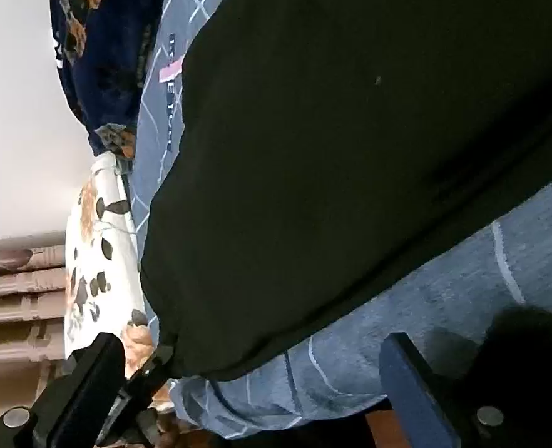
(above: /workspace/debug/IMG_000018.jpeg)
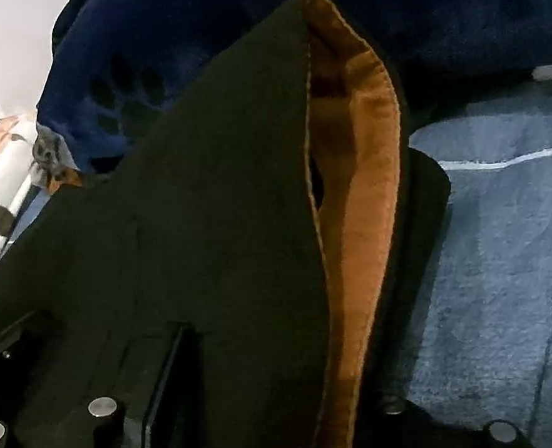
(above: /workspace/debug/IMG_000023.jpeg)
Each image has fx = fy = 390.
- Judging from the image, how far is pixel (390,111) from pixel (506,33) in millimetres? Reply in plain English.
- Measured in 3D, the distance from pixel (390,111) to pixel (506,33) is 59 millimeters.
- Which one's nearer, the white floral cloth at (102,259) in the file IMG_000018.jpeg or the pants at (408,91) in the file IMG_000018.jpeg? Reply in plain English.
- In the depth comparison of the white floral cloth at (102,259) in the file IMG_000018.jpeg and the pants at (408,91) in the file IMG_000018.jpeg, the closer one is the pants.
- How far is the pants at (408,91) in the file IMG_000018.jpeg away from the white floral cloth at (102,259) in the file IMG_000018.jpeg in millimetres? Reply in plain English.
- The direct distance between the pants at (408,91) in the file IMG_000018.jpeg and the white floral cloth at (102,259) in the file IMG_000018.jpeg works out to 797 millimeters.
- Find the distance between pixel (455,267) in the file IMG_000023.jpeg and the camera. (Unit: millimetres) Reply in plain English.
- The camera sees pixel (455,267) in the file IMG_000023.jpeg at a depth of 109 millimeters.
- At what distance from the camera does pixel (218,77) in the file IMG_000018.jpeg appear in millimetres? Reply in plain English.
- The distance between the camera and pixel (218,77) in the file IMG_000018.jpeg comes out to 248 millimeters.
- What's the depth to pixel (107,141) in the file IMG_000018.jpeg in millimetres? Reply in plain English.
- The depth of pixel (107,141) in the file IMG_000018.jpeg is 647 millimeters.
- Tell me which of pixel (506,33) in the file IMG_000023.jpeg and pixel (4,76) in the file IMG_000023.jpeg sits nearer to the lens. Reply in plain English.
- Measured from the camera, the closer of pixel (506,33) in the file IMG_000023.jpeg and pixel (4,76) in the file IMG_000023.jpeg is pixel (506,33) in the file IMG_000023.jpeg.
